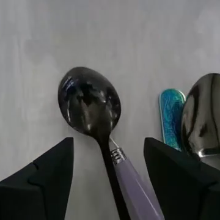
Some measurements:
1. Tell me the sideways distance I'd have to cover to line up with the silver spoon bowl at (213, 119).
Right by 70 millimetres
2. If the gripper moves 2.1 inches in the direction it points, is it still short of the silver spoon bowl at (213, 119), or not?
No
